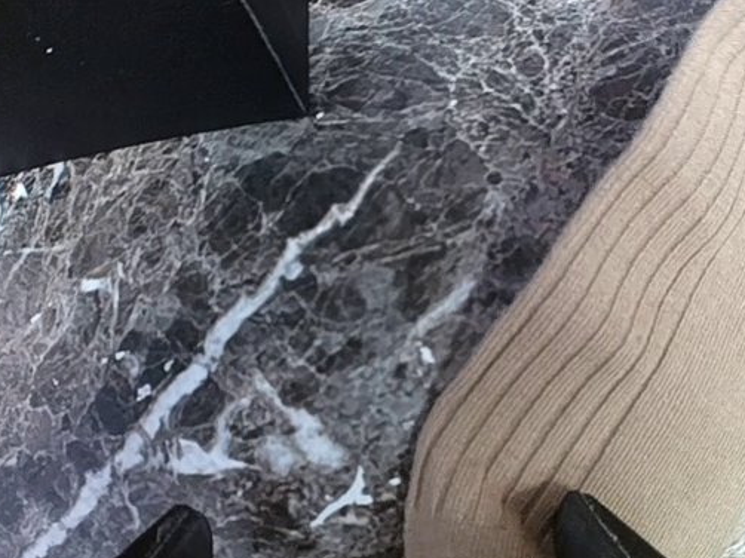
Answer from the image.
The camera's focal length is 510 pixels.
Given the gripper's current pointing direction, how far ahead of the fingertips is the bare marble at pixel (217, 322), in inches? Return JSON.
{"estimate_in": 1.6}

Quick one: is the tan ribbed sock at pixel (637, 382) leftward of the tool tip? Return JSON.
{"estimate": false}

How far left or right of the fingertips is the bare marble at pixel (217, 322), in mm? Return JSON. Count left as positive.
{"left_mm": 39}

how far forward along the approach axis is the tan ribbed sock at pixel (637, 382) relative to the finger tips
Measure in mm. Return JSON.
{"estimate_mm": 13}

